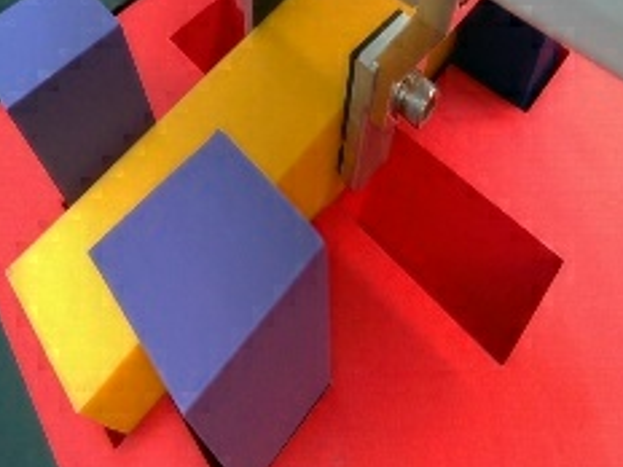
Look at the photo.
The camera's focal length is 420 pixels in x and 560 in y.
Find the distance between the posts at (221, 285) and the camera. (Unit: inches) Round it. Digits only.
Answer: 3
